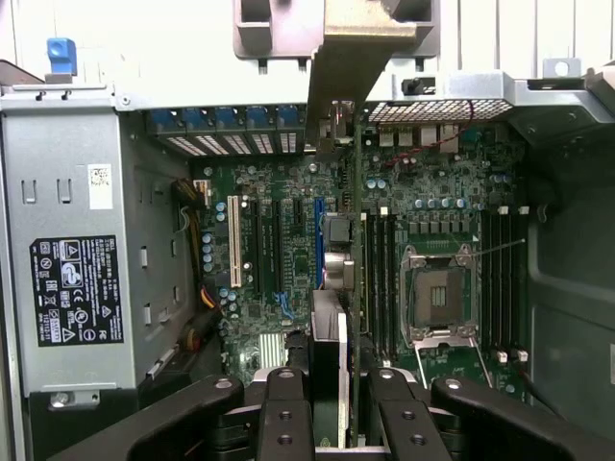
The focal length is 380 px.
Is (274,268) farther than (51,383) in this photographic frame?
Yes

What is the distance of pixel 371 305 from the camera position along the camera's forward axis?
37.1 centimetres

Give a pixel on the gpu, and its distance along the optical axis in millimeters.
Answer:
(337, 354), 116 millimeters

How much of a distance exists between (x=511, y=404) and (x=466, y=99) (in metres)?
0.179

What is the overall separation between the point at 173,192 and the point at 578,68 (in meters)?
0.297

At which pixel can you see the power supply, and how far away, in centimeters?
(57, 164), 21.6 centimeters

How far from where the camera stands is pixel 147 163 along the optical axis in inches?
10.08

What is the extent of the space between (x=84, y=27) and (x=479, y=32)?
0.397 m

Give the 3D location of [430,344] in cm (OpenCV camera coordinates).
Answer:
(12.0, 10.6, 36.5)

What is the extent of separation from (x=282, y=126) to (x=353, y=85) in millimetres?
148

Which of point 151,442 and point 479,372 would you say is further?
point 479,372

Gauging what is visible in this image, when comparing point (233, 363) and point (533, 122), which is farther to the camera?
point (233, 363)

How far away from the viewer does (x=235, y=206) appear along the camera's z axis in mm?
353

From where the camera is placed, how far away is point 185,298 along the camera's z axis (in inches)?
13.18

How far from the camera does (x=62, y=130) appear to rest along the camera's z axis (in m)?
0.215

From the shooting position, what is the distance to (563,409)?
1.097 ft

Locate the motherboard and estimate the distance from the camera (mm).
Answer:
[279,250], 367 mm

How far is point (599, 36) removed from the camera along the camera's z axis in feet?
1.267

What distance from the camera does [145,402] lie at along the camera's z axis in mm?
232

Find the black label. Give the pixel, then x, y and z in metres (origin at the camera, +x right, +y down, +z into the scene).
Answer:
(77, 290), at (-0.134, 0.032, 0.220)

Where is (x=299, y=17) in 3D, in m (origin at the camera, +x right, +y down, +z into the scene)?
(-0.007, -0.217, 0.374)
